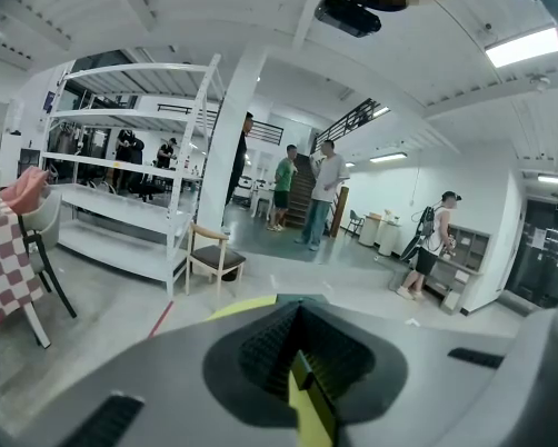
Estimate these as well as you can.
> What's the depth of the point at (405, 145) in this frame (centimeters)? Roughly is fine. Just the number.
293
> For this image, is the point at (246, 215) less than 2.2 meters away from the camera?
no
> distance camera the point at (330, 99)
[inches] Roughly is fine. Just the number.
188
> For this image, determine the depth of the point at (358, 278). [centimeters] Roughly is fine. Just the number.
214
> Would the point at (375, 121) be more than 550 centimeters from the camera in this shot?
no
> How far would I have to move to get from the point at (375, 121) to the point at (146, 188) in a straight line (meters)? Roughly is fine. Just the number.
4.16
